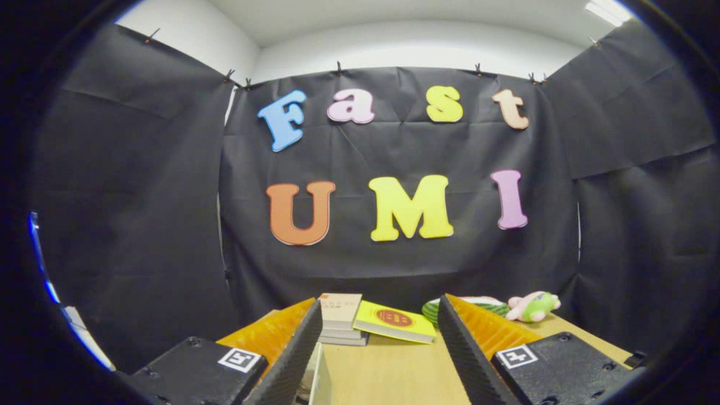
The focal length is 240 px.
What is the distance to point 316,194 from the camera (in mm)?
1069

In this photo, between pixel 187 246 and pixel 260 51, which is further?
pixel 260 51

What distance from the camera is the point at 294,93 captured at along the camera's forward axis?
1187 mm

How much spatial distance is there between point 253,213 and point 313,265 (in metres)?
0.41

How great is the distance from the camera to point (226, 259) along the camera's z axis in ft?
3.49

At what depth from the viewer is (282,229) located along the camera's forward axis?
41.72 inches

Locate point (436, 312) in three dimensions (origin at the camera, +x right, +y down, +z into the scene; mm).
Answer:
(252, 425, 697)

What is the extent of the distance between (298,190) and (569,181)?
4.538 feet

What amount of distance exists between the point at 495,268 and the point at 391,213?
22.03 inches

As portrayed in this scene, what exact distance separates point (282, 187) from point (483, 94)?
117.9cm

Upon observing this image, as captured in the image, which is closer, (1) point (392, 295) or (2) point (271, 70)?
(1) point (392, 295)

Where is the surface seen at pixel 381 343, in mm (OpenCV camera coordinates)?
(57, 508, 625)

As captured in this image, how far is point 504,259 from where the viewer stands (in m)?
0.91

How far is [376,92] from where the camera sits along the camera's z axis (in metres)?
1.12

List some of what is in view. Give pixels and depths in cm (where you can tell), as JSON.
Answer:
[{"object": "soft pink-and-green plush toy", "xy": [533, 306], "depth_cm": 54.8}, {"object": "light wood-grain desk", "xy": [399, 391]}]

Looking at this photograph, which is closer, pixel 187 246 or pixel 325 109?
pixel 187 246

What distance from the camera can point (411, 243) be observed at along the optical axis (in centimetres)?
97.7

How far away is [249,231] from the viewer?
1.06 m
